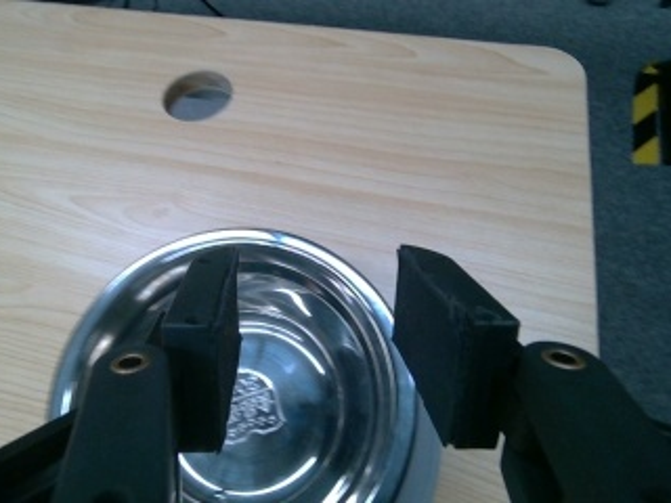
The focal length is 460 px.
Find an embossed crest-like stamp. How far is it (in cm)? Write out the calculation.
Location: (254, 418)
Opposite edges: (255, 372), (255, 432)
Span in pixels = 432 - 372 = 60 px
True span ≈ 2.6 cm
Distance = focal length · true span / span in pixels = 460 · 2.6 / 60 = 19.9 cm
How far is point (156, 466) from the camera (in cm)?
5.0
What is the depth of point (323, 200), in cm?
26.5
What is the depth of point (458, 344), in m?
0.07
